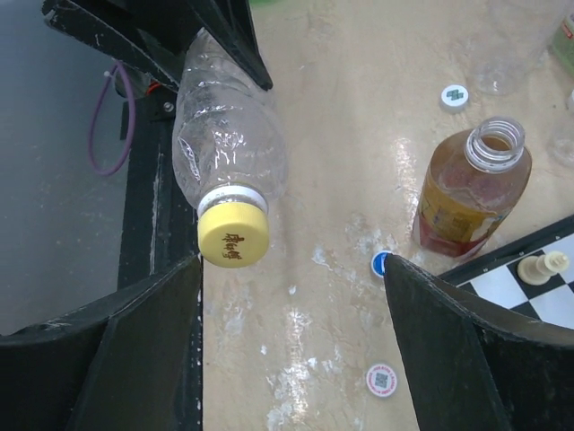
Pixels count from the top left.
Would turning the camera right swing it away from or toward the bottle at 477,177?
a) away from
b) toward

b

Suppose the image is rotated 180 degrees. Which of the white cap at 455,98 or the bottle at 477,177 would end up nearer the bottom edge?
a) the bottle
b) the white cap

b

After giving the photo a quarter turn to the left, is the gripper above or below the bottle at 477,177?
a) below
b) above

a

If the photo is rotated 180 degrees, on which side of the white cap at 455,98 does the yellow cap at 231,228 appear, left or right?
a) right
b) left

a

